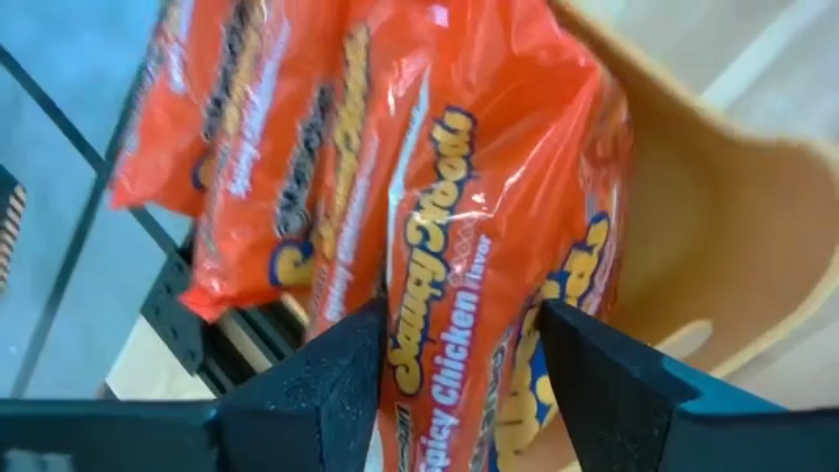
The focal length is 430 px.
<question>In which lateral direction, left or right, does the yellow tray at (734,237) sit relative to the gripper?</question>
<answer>right</answer>
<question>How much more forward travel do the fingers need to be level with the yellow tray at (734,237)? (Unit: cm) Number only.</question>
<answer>5.7</answer>
